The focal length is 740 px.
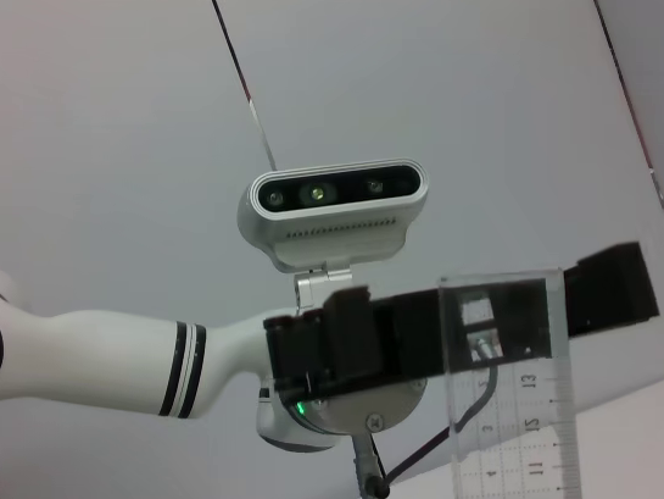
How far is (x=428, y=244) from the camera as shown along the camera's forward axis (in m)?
0.827

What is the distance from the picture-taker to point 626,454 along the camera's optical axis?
70.3 cm

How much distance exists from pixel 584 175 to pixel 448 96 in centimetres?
17.7

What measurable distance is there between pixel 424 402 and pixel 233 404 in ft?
0.699

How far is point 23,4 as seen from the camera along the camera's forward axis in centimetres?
77.8

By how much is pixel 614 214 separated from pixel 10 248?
2.169ft

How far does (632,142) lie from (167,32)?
528 millimetres

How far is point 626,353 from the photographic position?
0.848 meters

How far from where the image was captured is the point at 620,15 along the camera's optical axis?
79.2 centimetres

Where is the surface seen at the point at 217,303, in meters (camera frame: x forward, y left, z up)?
(0.805, 0.125, -0.059)

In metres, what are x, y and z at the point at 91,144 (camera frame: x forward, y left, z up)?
(0.788, 0.255, 0.112)

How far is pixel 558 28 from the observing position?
826 mm

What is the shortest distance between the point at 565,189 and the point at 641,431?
0.880ft

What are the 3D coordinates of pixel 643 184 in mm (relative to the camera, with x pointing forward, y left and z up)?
(839, -352, 73)

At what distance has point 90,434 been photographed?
800 mm

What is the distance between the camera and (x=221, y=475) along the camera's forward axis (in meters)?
0.814

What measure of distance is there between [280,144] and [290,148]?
0.037 feet

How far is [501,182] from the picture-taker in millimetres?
830
